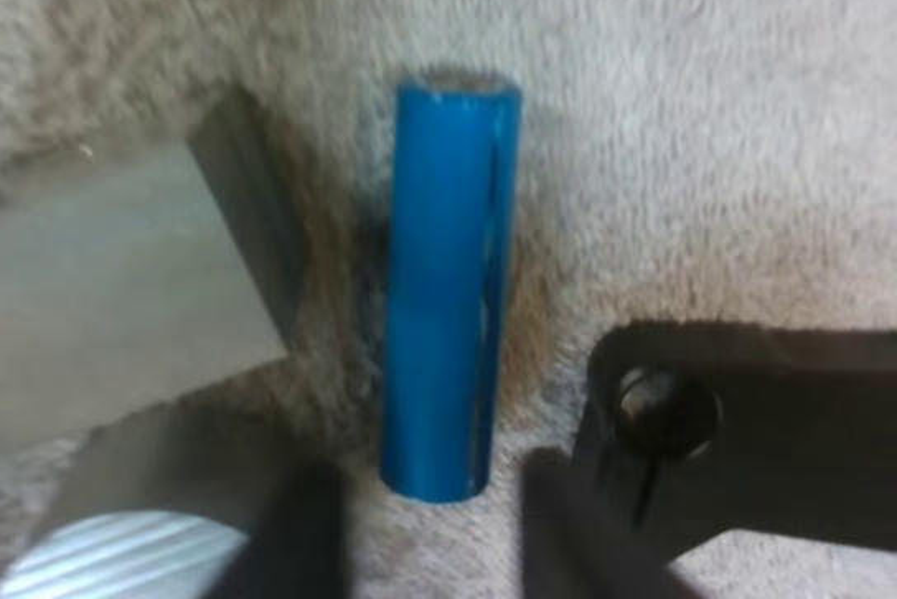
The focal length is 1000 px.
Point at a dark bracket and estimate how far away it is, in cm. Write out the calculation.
Pixel: (723, 426)
Edge pixels: (735, 325), (735, 527)
Size in pixels = 527 - 325 = 202 px
True size ~ 3.2 cm
Distance = focal length * true size / size in pixels = 1000 * 3.2 / 202 = 15.8 cm
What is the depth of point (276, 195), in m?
0.15
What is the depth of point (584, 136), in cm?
15.2
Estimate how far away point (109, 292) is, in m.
0.12
